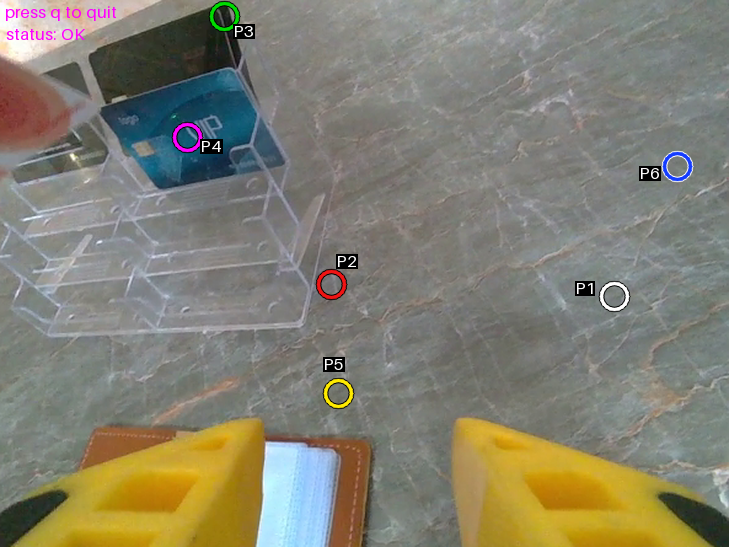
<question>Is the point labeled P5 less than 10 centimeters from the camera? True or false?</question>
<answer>false</answer>
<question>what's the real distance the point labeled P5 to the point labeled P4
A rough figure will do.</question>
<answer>about 15 centimeters</answer>
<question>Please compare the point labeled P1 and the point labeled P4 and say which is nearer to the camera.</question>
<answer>the point labeled P1</answer>
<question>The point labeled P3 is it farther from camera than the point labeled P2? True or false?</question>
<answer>false</answer>
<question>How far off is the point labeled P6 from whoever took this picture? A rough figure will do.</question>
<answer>about 21 centimeters</answer>
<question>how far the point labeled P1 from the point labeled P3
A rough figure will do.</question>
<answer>about 21 centimeters</answer>
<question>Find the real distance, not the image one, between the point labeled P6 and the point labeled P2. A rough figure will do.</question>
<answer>about 17 centimeters</answer>
